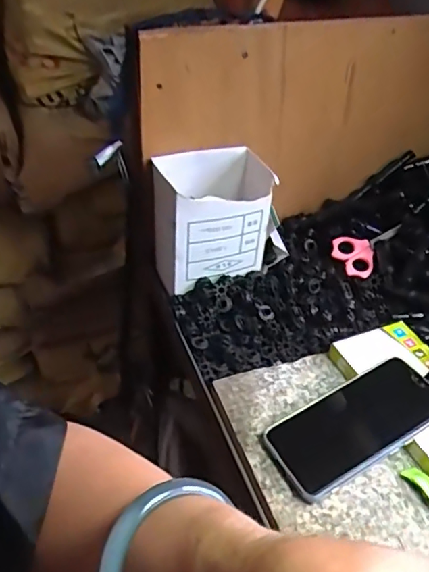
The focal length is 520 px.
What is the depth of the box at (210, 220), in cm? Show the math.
Opposite edges: (185, 151), (185, 293)
Physical size ~ 16.4 cm
Apparent size = 293 - 151 = 142 px
Depth = focal length * physical size / apparent size = 520 * 16.4 / 142 = 60.1 cm
